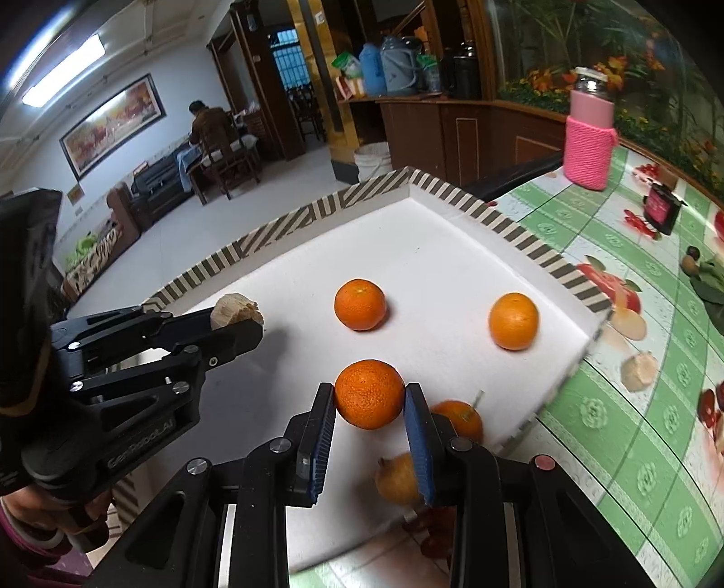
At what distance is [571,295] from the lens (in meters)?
0.154

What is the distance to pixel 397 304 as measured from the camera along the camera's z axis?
0.629 ft

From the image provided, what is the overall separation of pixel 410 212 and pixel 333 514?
9.95 inches

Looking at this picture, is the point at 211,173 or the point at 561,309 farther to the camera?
the point at 211,173

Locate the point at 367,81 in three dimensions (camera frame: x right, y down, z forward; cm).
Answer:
(1.8, -136.7, 114.8)

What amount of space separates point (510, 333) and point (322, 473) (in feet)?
0.401

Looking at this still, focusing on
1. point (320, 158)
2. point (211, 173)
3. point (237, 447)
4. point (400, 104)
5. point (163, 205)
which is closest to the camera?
point (237, 447)

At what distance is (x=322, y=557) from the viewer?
104mm

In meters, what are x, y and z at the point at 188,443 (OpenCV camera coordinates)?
(-0.120, 0.082, 0.149)

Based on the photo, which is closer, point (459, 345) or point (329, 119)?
point (459, 345)

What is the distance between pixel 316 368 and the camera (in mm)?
171

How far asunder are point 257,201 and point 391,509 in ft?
8.988

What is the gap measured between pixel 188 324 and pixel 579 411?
23.9 centimetres

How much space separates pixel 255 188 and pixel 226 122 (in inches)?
34.33

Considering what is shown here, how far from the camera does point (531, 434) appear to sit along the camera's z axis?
12.7 centimetres

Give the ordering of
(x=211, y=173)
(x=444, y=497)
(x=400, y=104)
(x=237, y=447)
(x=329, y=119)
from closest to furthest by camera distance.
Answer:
(x=444, y=497)
(x=237, y=447)
(x=400, y=104)
(x=329, y=119)
(x=211, y=173)

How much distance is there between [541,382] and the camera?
14.0 centimetres

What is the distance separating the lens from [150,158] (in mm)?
2884

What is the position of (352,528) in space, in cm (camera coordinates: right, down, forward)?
(-0.6, 10.2, 11.1)

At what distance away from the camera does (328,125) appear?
1779 millimetres

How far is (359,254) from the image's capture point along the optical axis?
0.744 ft

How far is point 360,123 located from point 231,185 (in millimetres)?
1873

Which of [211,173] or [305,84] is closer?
[211,173]
